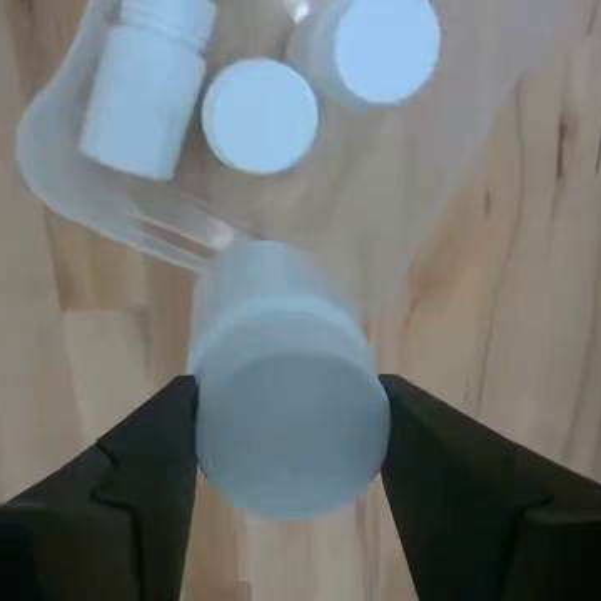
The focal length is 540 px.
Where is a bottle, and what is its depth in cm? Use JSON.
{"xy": [151, 72], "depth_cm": 20.0}
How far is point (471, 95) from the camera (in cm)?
25.4
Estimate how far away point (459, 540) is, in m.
0.071
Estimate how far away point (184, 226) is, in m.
0.264
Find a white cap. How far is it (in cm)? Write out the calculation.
Location: (261, 109)
Edges: (202, 116), (318, 116)
Size in the image = 318 - 202 = 116 px
Physical size ~ 3.8 cm
Distance from the camera = focal length * physical size / size in the image = 540 * 3.8 / 116 = 17.7 cm
